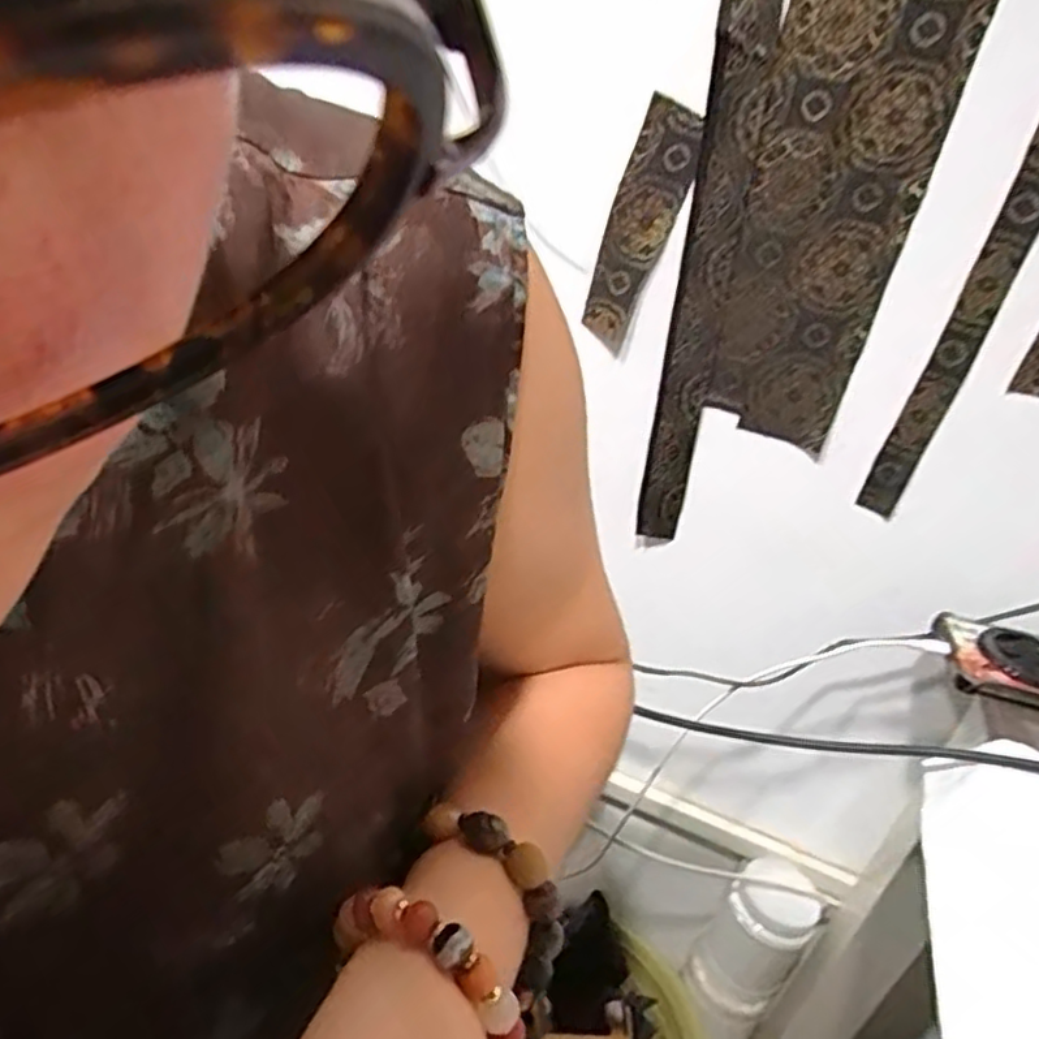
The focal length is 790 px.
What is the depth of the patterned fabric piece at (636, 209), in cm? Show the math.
Edge pixels: (686, 106), (598, 338)
Actual span ≈ 18.7 cm
Span in the image = √((686 − 598)² + (338 − 106)²) = 248 px
Depth = focal length × actual span ÷ span in the image = 790 × 18.7 ÷ 248 = 59.6 cm
